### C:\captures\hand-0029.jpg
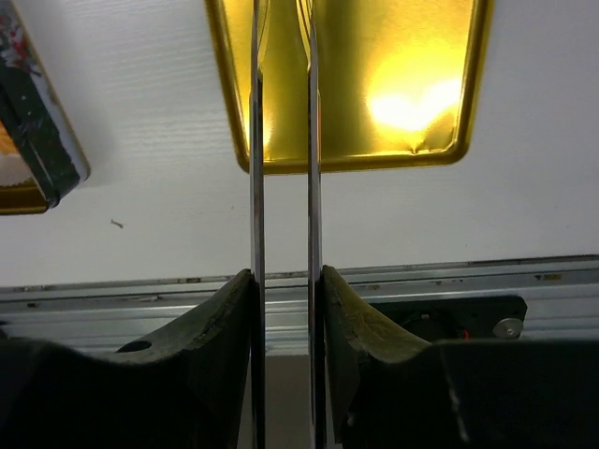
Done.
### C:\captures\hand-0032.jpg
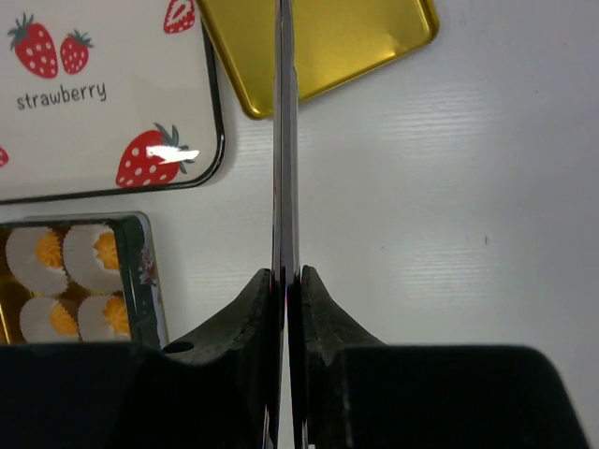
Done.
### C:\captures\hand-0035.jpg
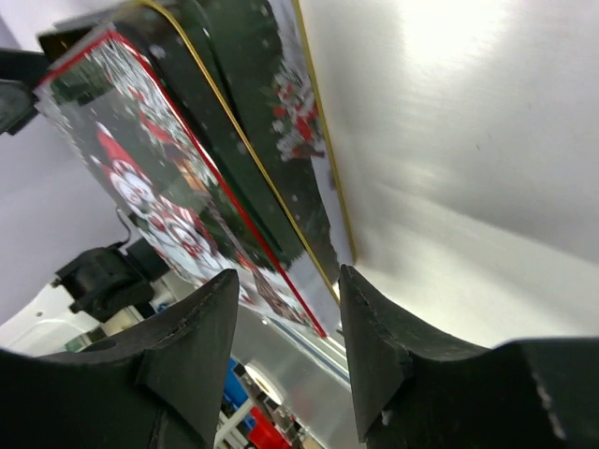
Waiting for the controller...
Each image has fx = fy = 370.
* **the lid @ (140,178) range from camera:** 19.9 cm.
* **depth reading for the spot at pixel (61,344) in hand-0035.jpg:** 44.6 cm.
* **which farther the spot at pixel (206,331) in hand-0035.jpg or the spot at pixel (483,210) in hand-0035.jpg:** The spot at pixel (483,210) in hand-0035.jpg.
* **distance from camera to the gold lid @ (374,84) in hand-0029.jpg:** 25.9 cm.
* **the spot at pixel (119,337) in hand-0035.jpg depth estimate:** 8.1 cm.
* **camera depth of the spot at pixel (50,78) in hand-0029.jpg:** 27.2 cm.
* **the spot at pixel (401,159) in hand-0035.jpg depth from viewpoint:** 15.1 cm.
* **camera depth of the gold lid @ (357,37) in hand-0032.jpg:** 30.9 cm.
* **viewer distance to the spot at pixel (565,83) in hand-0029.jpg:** 25.2 cm.
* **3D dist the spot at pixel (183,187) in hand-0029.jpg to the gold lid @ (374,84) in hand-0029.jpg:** 17.7 cm.
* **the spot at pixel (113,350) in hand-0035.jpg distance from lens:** 6.9 cm.
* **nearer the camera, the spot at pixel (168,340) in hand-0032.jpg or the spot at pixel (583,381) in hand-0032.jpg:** The spot at pixel (583,381) in hand-0032.jpg.
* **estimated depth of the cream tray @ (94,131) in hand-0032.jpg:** 37.7 cm.
